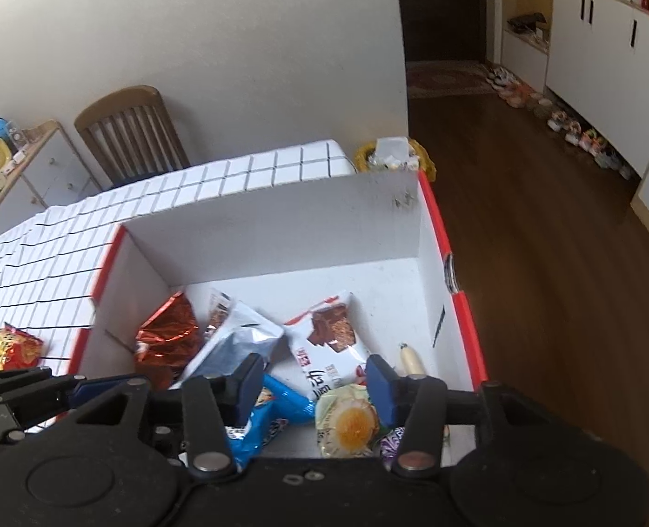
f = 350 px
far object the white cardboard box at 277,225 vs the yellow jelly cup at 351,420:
white cardboard box
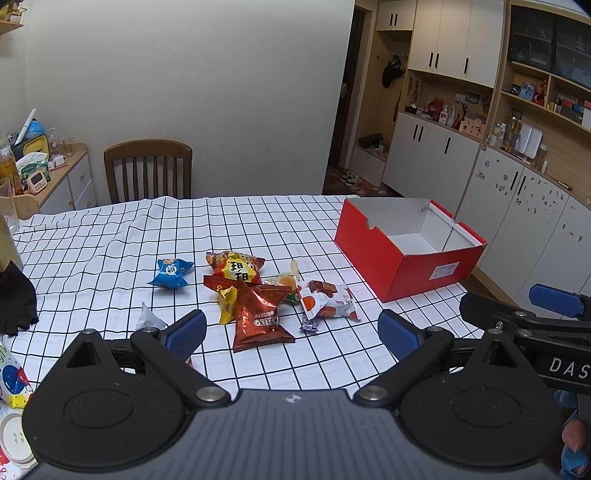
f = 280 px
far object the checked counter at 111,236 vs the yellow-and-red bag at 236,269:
checked counter
